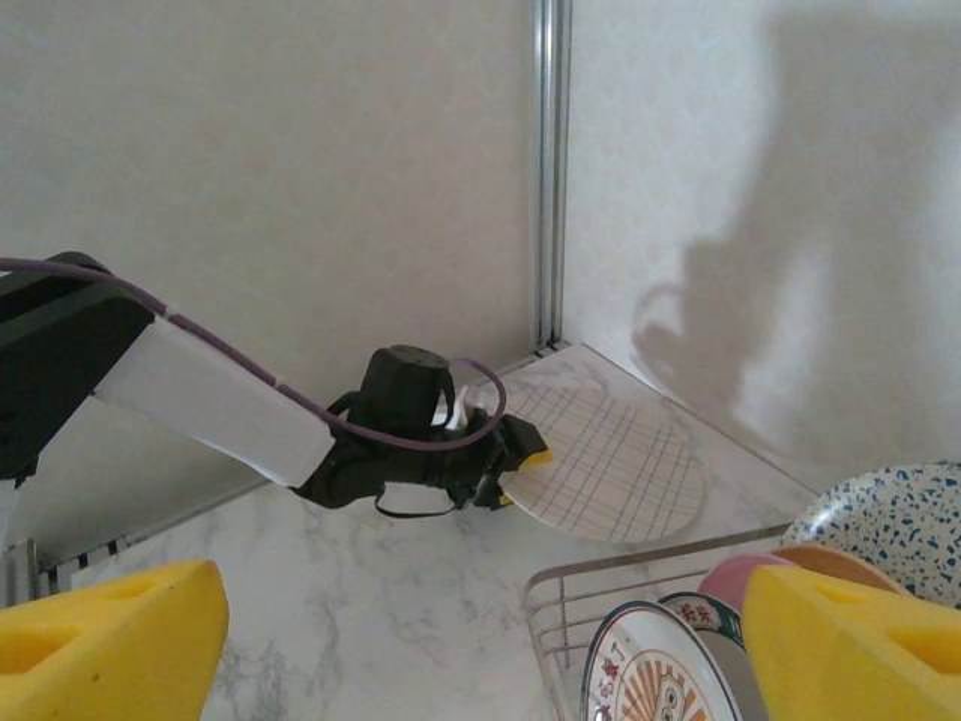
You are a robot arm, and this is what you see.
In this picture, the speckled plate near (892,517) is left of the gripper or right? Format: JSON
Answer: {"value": "right"}
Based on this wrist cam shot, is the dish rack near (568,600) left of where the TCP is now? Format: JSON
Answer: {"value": false}
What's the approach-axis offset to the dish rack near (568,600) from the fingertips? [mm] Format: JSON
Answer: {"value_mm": 286}
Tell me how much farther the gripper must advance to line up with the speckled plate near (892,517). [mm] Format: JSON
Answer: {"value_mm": 260}
